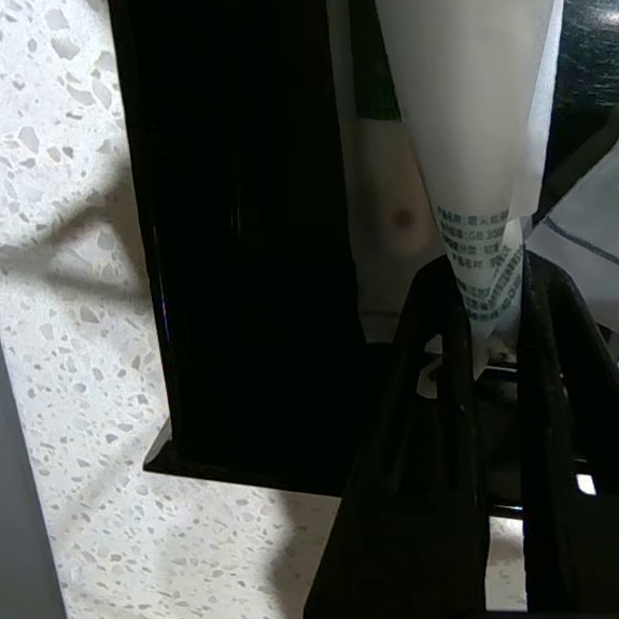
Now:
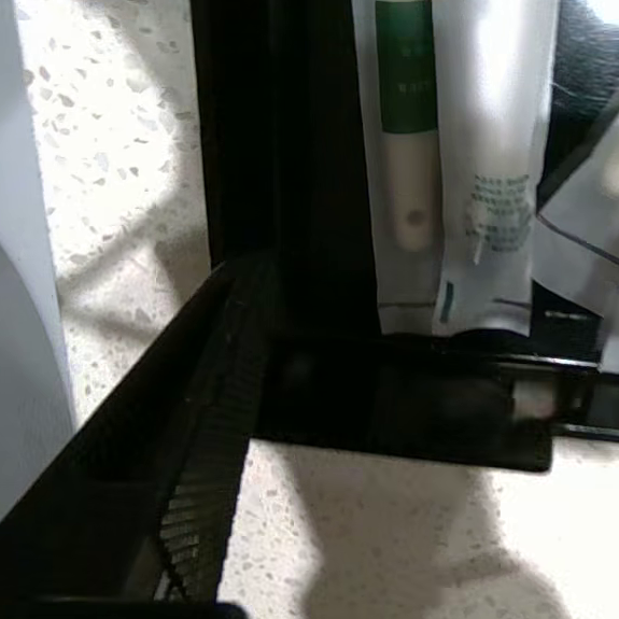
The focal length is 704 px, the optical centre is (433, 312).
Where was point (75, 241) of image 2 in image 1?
[5, 231]
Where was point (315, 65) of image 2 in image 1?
[280, 28]
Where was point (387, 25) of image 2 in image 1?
out of view
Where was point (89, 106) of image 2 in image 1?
[9, 73]
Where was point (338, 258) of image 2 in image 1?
[311, 256]
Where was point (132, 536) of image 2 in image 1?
on the gripper
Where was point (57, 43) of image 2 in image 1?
out of view
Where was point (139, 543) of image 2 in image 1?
on the gripper
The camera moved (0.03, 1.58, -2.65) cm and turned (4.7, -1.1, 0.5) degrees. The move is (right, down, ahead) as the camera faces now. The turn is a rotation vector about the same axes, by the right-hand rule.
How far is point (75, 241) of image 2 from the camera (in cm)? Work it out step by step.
In image 1: (5, 231)
Lens distortion: small
With the camera's turn undone = (5, 231) rotated by (-4.7, 1.1, -0.5) degrees = (25, 293)
Parallax in y = 293 - 241 = 52 px
Pixels from centre = 293 - 312 = -19 px
Depth = (focal length * move down - pixels from centre * move ahead) / parallax = (704 * 1.58 - (-19) * (-2.65)) / 52 = (1112.32 - 50.35) / 52 = 1061.97 / 52 = 20.4 cm
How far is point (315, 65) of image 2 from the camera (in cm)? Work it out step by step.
In image 1: (280, 28)
Lens distortion: small
With the camera's turn undone = (280, 28) rotated by (-4.7, 1.1, -0.5) degrees = (296, 95)
Parallax in y = 95 - 65 = 30 px
Pixels from centre = 95 - 312 = -217 px
Depth = (focal length * move down - pixels from centre * move ahead) / parallax = (704 * 1.58 - (-217) * (-2.65)) / 30 = (1112.32 - 575.05) / 30 = 537.27 / 30 = 17.9 cm
